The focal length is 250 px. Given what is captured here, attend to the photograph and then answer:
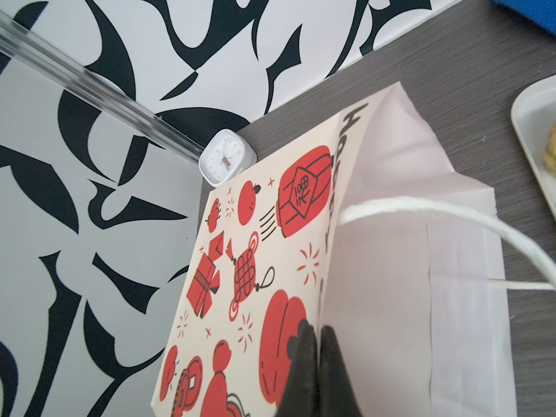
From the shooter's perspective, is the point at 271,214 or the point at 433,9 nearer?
the point at 271,214

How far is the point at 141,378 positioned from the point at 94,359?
0.076 metres

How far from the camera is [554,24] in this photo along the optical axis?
0.686ft

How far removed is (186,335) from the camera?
8.72 inches

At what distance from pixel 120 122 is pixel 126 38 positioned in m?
0.150

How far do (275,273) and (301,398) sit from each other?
0.080 m

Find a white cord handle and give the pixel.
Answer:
[414,207]

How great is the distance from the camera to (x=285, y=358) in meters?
0.114

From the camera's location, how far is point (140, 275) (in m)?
0.476

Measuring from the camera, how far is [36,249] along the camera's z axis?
0.388 m

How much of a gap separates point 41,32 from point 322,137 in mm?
514

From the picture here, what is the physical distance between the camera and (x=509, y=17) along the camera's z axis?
0.261 m

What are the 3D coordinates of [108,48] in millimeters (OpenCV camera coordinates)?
(-266, -240, 440)

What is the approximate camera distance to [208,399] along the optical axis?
16.4 cm

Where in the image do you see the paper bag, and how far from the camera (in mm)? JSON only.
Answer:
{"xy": [257, 237], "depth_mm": 171}

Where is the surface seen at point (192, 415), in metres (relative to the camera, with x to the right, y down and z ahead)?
(-0.052, 0.123, 0.175)

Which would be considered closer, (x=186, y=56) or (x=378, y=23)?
(x=378, y=23)

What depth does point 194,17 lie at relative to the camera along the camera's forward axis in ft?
1.286

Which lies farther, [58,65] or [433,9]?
[58,65]
